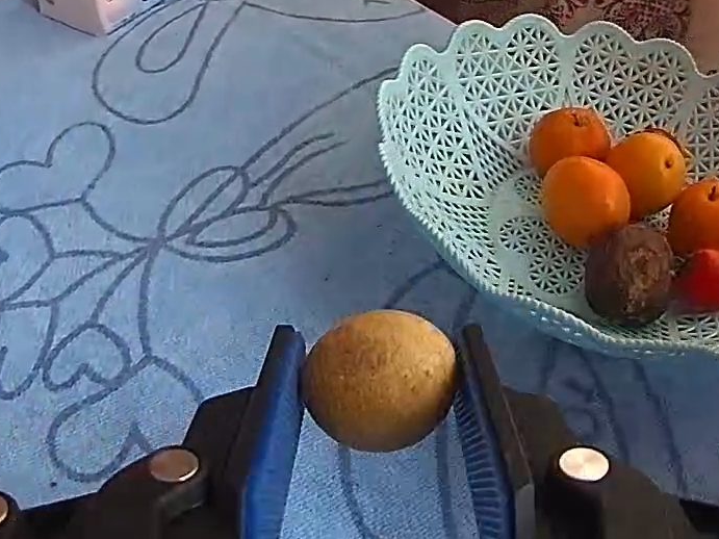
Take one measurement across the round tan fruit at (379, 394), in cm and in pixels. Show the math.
Real size ≈ 2.6 cm
Edge pixels: (379, 310), (379, 453)
Size in the image = 453 − 310 = 143 px
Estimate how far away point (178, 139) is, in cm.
33.0
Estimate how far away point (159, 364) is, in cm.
22.7
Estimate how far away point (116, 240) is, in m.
0.273
